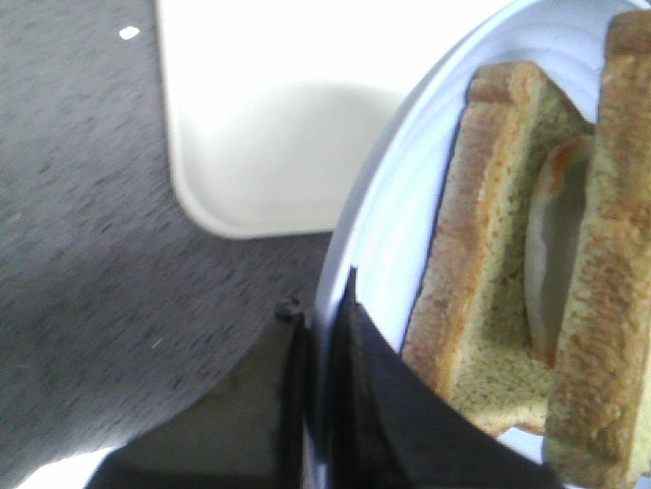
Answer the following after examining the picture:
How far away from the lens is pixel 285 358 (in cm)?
9.0

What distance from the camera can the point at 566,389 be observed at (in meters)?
0.136

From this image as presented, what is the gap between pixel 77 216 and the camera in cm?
22.3

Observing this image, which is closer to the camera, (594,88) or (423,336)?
(423,336)

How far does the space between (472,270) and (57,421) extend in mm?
173

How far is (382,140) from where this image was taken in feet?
0.396

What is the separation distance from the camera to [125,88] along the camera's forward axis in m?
0.247

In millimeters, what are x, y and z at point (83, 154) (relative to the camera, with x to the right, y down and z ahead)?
(-111, -31, 230)

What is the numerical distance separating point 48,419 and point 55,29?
0.569 ft

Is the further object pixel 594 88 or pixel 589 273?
pixel 594 88

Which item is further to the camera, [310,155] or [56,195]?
[310,155]

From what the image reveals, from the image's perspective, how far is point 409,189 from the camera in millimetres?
170

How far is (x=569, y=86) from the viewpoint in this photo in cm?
19.9

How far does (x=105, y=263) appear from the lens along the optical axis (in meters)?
0.224

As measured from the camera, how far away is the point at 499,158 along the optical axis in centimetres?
16.8

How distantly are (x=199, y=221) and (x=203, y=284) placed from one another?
31 millimetres

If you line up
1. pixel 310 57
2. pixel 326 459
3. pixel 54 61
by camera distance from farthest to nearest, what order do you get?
1. pixel 310 57
2. pixel 54 61
3. pixel 326 459

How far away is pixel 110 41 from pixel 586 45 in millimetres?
214

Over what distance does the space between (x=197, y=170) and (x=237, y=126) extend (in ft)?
0.127

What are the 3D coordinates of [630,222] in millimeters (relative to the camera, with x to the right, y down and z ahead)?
(81, 0, 134)

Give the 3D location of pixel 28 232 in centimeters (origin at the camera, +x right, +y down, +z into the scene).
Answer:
(-12.5, 0.5, 21.1)

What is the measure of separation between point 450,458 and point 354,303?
52 mm

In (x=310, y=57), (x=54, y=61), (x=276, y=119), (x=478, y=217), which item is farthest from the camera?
(x=310, y=57)
